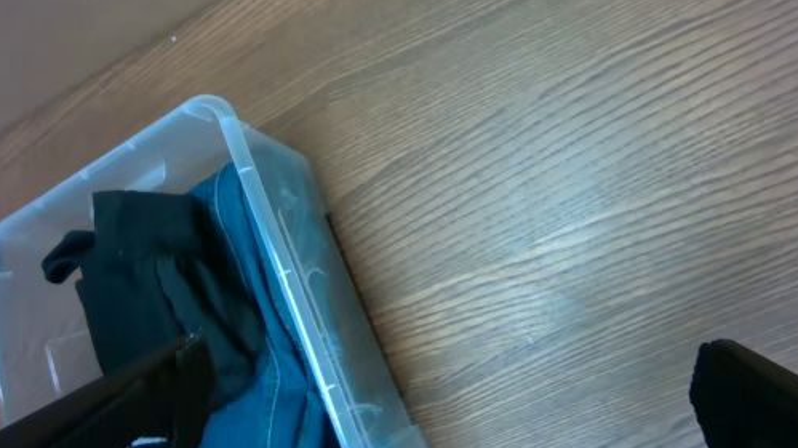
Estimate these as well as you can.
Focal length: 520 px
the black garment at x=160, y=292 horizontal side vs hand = left
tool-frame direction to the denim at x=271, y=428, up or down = down
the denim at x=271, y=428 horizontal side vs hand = left
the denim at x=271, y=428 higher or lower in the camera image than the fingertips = lower
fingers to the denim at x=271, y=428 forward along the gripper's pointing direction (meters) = 0.215
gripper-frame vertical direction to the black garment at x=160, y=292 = down
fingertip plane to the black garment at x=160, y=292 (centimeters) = 25.2
